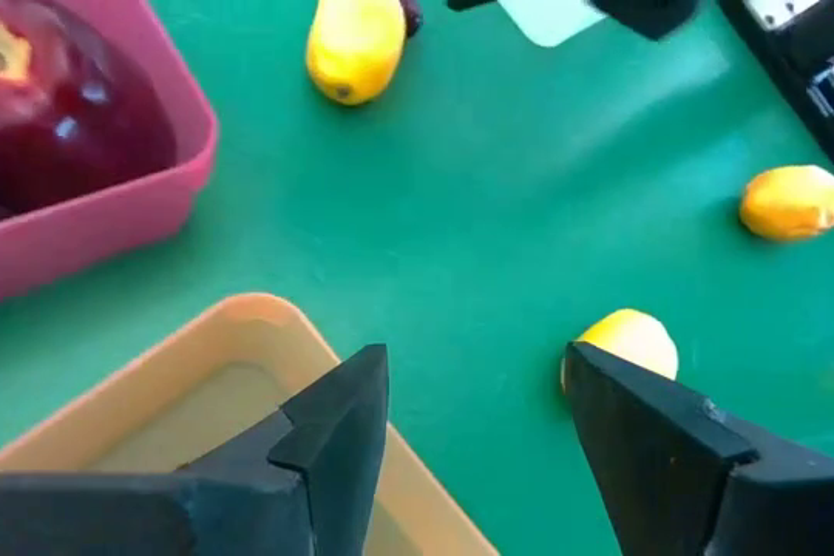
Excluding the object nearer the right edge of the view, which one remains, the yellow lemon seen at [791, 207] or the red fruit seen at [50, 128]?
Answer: The red fruit
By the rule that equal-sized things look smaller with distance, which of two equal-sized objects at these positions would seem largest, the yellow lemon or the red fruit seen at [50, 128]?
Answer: The red fruit
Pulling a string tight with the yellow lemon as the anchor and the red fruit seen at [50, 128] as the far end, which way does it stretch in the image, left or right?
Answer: Left
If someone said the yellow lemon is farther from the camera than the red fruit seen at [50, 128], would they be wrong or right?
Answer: Right
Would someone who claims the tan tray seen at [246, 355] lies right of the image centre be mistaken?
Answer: Yes
